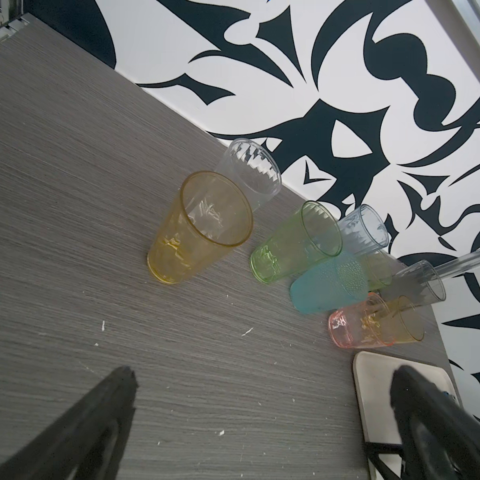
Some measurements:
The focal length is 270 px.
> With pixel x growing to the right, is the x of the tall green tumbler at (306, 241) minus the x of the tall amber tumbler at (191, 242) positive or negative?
Positive
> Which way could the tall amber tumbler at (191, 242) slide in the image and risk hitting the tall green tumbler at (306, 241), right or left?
Right
